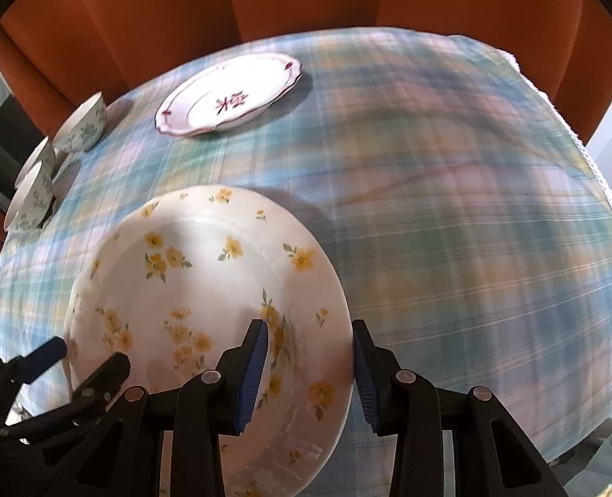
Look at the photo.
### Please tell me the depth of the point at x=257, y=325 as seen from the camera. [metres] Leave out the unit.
0.101

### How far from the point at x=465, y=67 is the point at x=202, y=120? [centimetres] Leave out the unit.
38.4

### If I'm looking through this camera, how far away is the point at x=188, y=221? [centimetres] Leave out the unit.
14.8

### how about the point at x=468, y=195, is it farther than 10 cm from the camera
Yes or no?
yes

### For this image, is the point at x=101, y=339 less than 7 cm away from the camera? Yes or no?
no

